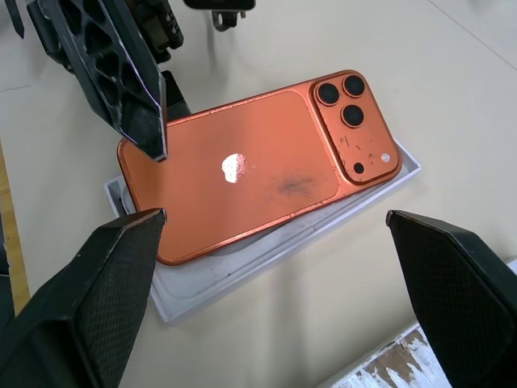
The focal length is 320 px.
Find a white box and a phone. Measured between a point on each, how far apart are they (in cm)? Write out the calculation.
White box: at (183, 288), depth ~ 18.0 cm
Phone: at (257, 162), depth ~ 18.3 cm
Difference in the image plane ~ 8.3 cm
Depth difference = 18.3 - 18.0 = 0.3 cm
Straight-line distance = sqrt(difference in the image plane**2 + depth difference**2) = sqrt(8.3**2 + 0.3**2) = 8.3 cm
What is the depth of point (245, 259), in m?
0.185
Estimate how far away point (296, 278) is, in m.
0.182
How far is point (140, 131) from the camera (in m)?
0.103
